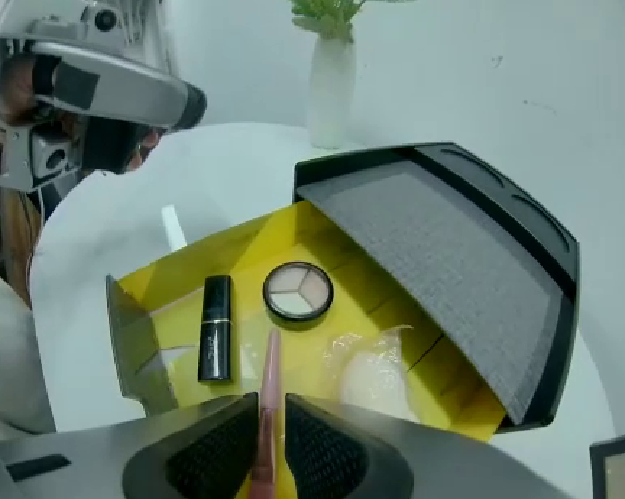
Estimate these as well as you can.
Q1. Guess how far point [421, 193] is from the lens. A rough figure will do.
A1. 185 millimetres

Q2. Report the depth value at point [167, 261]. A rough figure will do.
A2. 125 millimetres

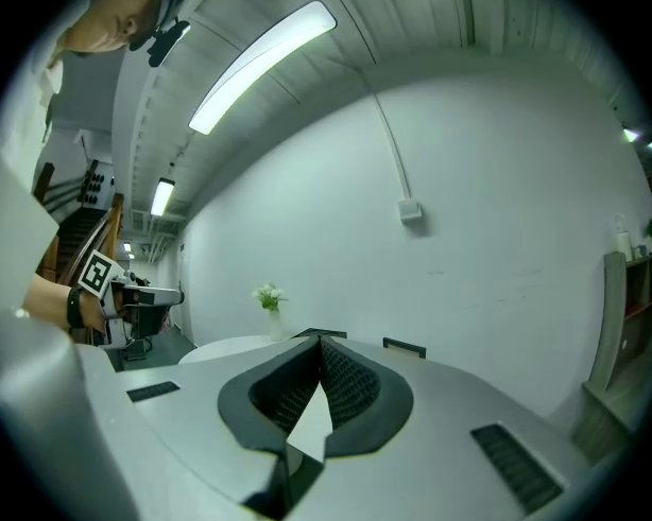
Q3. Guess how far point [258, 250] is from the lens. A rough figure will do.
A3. 1136 millimetres

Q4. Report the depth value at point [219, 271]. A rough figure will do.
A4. 1499 millimetres

